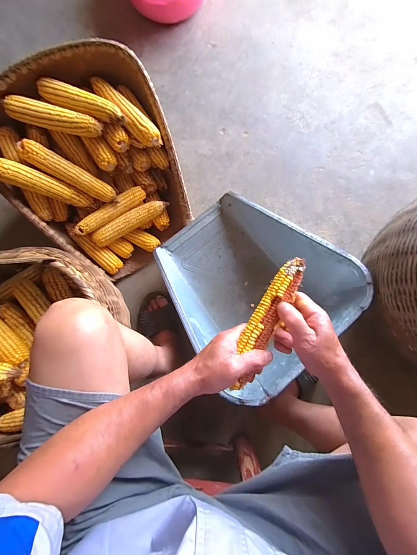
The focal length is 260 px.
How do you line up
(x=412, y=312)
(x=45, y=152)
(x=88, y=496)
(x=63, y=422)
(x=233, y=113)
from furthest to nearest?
(x=233, y=113), (x=45, y=152), (x=412, y=312), (x=63, y=422), (x=88, y=496)

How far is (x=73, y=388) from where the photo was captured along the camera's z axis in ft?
1.051

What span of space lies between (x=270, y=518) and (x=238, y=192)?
2.596 feet

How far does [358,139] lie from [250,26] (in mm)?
576

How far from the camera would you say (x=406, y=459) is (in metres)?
0.283

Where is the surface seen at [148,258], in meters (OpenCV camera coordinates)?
(-0.190, -0.061, 0.816)

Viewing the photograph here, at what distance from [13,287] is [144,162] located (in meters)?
0.450

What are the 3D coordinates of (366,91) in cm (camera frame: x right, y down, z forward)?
(56.3, -66.6, 92.2)

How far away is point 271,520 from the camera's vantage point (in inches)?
14.73

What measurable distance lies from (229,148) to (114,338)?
75.5cm

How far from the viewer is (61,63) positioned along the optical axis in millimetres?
580

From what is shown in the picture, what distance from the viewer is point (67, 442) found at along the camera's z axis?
0.948 feet

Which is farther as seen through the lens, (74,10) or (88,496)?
(74,10)

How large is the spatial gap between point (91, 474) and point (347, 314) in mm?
541

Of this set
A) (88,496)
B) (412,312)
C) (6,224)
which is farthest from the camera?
(6,224)

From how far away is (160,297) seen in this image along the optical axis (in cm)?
78.8

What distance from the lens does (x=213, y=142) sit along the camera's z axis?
878 mm

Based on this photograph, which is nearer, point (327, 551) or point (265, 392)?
point (327, 551)

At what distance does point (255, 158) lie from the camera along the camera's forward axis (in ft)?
2.864

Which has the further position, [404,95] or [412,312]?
[404,95]

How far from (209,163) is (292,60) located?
512 millimetres

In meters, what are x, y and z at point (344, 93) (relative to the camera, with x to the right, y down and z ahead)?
(0.485, -0.659, 0.922)

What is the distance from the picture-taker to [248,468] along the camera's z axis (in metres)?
0.565
